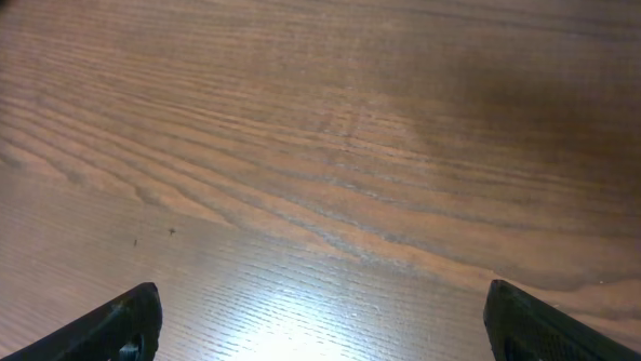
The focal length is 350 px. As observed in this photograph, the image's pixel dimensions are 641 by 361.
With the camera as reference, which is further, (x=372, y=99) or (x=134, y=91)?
(x=134, y=91)

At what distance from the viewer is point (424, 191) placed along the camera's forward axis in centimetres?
25.5

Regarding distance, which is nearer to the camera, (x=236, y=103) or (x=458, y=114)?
(x=458, y=114)

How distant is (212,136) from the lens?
30.2 centimetres

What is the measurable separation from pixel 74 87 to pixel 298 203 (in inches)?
10.40

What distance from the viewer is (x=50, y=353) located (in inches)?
2.39

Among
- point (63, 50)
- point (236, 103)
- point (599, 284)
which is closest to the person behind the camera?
point (599, 284)

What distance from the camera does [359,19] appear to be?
28.3cm

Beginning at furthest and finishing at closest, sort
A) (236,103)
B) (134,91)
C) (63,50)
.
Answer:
1. (63,50)
2. (134,91)
3. (236,103)

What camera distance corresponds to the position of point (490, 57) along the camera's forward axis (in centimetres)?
25.6

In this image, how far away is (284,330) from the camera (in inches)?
10.52

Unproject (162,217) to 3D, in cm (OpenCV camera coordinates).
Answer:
(-13.8, 3.3, 30.4)

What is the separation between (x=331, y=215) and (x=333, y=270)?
0.136 feet

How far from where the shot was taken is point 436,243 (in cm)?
24.9

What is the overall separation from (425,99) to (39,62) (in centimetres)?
39.0

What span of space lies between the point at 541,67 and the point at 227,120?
0.800 ft

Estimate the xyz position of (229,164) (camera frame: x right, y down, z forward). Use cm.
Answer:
(-7.6, -1.3, 29.5)

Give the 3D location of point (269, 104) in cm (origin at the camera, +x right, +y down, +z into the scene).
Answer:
(-4.2, -6.4, 29.3)

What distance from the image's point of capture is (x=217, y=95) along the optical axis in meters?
0.306

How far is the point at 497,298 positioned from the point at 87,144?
1.217 feet

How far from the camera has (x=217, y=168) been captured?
298 millimetres

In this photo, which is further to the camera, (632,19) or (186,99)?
(186,99)

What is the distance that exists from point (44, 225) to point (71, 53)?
17.4 cm
